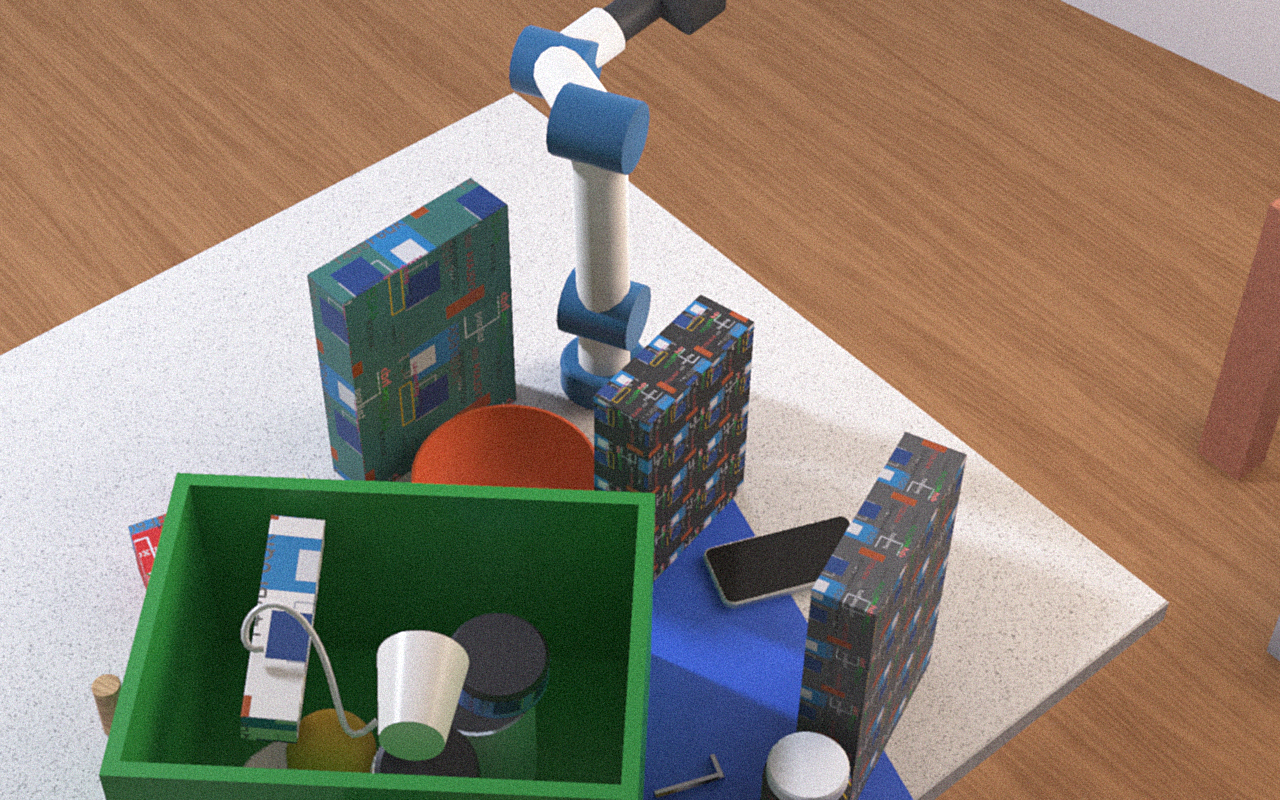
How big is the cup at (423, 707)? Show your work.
Real size ≈ 9.9 cm
Opposite edges: (423, 631), (423, 759)
Apparent size = 759 - 631 = 128 px
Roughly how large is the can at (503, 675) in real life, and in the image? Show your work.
Real size ≈ 8.7 cm
Opposite edges: (497, 613), (508, 717)
Apparent size = sqrt((508 - 497)^2 + (717 - 613)^2) = 105 px
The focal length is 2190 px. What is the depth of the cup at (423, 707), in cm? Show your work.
Distance from the camera = focal length * real size / apparent size = 2190 * 9.9 / 128 = 169.4 cm
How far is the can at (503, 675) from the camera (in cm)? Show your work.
Distance from the camera = focal length * real size / apparent size = 2190 * 8.7 / 105 = 181.5 cm
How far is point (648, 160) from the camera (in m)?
3.78
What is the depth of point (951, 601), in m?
2.03
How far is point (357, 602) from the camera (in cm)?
192.6
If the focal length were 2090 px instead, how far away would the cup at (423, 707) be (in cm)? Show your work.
Distance from the camera = focal length * real size / apparent size = 2090 * 9.9 / 128 = 161.6 cm
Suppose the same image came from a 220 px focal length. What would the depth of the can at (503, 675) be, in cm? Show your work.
Distance from the camera = focal length * real size / apparent size = 220 * 8.7 / 105 = 18.2 cm
